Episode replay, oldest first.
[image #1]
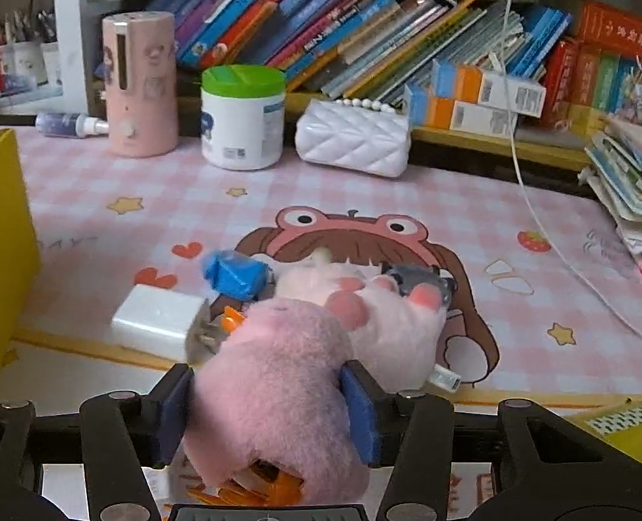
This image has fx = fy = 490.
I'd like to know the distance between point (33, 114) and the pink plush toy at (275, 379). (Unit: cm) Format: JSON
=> {"result_cm": 73.3}
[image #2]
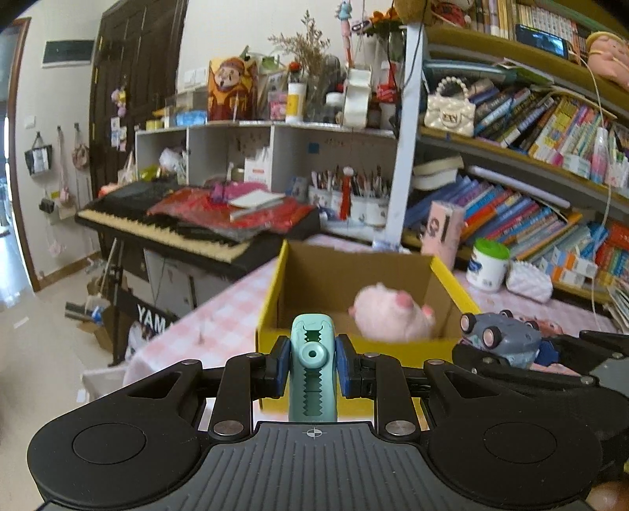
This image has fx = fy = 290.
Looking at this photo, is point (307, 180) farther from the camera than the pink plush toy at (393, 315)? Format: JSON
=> {"result": true}
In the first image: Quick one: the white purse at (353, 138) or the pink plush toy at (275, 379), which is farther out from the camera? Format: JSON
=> {"result": "white purse"}
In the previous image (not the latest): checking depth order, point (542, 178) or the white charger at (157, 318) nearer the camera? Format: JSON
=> {"result": "white charger at (157, 318)"}
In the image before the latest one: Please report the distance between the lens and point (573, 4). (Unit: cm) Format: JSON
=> {"result_cm": 57.1}
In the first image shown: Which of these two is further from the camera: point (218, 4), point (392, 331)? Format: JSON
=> {"result": "point (218, 4)"}
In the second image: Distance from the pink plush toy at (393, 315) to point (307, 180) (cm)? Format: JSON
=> {"result_cm": 76.6}
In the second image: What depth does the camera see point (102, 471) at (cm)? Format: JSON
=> {"result_cm": 3.6}
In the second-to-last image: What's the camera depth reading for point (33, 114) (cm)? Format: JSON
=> {"result_cm": 65.1}
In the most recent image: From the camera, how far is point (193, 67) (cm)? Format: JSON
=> {"result_cm": 108.9}
